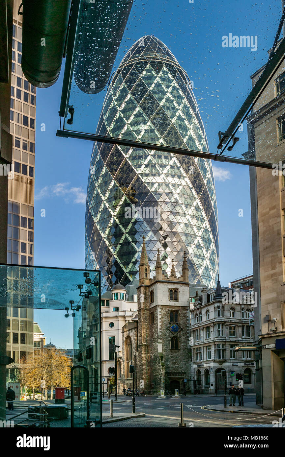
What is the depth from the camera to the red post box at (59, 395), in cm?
932.8
